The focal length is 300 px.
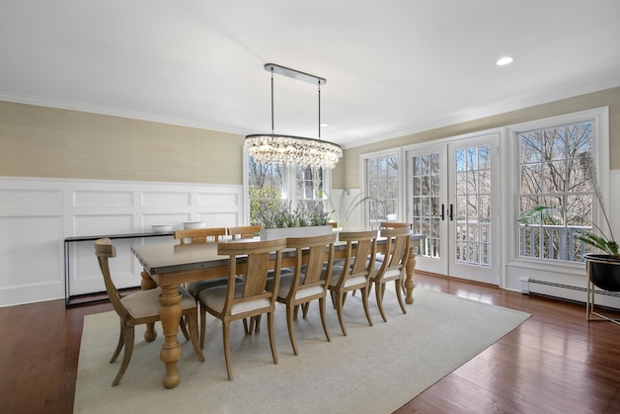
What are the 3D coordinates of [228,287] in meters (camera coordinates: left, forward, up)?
(0.55, 2.04, -0.54)

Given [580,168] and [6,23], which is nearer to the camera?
[6,23]

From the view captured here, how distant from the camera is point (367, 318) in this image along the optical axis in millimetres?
2920

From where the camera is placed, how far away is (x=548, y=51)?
2692mm

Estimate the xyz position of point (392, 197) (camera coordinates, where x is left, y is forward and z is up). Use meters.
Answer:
(-1.57, 5.71, 0.19)

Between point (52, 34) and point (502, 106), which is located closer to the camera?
point (52, 34)

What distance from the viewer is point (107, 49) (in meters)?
2.61

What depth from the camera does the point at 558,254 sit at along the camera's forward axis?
12.2ft

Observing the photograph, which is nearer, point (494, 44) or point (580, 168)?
point (494, 44)

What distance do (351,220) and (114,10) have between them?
5226mm

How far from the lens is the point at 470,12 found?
214cm

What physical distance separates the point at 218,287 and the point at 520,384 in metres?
2.23

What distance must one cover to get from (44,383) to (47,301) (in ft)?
7.48

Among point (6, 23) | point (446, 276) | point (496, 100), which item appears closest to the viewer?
point (6, 23)

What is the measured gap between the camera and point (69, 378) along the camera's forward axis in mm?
2079

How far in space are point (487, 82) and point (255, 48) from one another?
8.50 feet

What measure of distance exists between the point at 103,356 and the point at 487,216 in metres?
4.77

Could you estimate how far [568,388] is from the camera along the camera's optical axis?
1880 mm

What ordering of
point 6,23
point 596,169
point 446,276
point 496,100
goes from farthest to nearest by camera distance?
point 446,276, point 496,100, point 596,169, point 6,23

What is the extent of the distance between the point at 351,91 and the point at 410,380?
3.03m

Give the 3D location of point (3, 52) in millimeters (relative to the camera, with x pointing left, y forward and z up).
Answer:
(2677, 2642, 1345)

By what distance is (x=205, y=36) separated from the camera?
7.86 ft

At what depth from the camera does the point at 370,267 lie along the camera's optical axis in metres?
2.93
